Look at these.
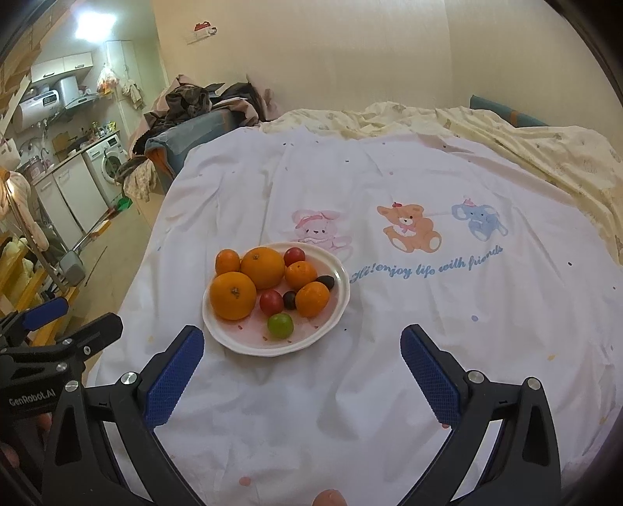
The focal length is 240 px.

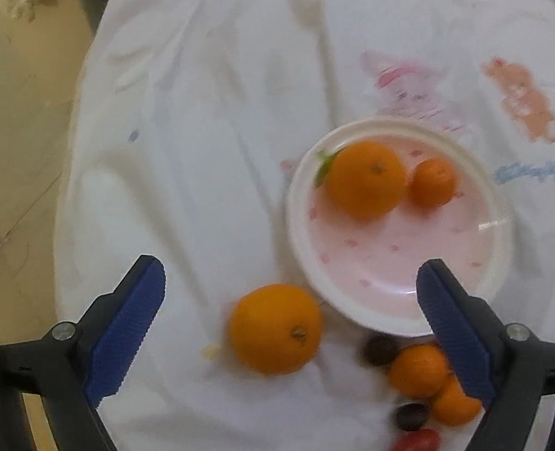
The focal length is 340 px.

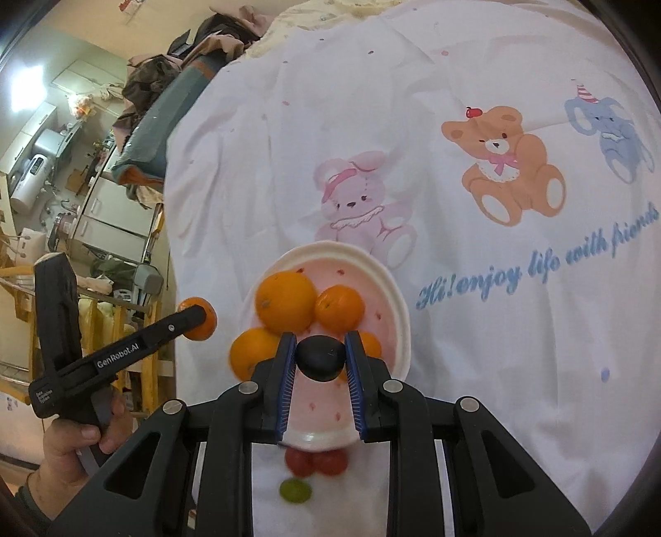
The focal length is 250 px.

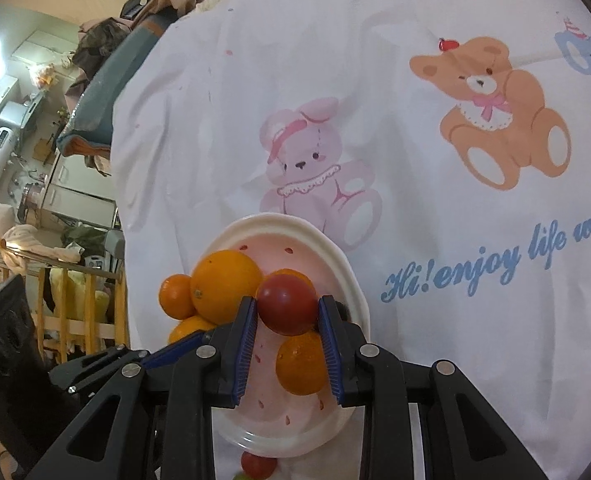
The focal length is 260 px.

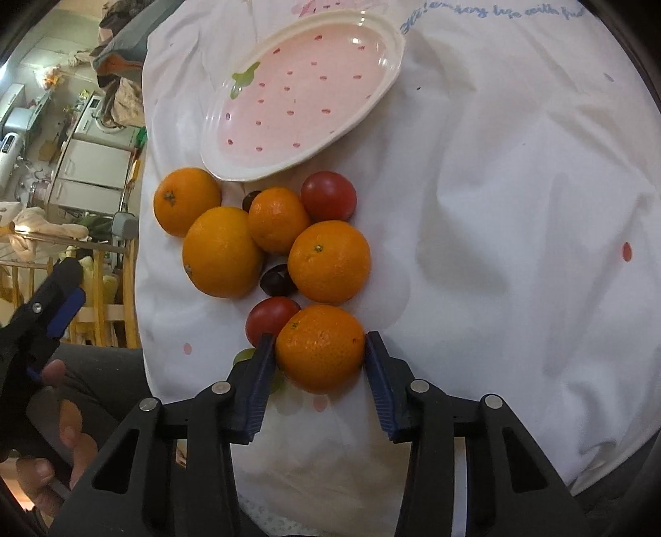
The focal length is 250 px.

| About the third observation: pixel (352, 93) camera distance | 29.5 cm |
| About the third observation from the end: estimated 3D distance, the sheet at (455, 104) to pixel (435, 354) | 25.7 cm |
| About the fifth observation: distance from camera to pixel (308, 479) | 12.0 cm |
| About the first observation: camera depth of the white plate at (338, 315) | 26.6 cm |
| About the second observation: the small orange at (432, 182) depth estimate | 26.4 cm |
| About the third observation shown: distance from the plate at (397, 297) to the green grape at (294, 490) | 21.5 cm |
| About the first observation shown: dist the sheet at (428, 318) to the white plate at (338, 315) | 11.6 cm |
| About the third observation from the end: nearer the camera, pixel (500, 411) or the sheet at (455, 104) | pixel (500, 411) |
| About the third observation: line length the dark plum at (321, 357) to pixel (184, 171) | 46.3 cm |
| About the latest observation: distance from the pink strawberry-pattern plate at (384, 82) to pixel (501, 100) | 6.9 cm |
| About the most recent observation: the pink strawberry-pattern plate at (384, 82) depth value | 11.3 cm |
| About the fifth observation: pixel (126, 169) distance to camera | 181.6 cm |
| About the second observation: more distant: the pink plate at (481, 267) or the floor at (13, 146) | the floor |
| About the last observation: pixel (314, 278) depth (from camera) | 12.5 cm |
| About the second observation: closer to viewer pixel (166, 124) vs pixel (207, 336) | pixel (207, 336) |
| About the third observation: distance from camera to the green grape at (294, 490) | 18.5 cm |
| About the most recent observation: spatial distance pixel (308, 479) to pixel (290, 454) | 2.1 cm |
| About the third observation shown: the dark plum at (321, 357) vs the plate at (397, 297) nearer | the dark plum |
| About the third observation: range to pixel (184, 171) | 41.0 cm |
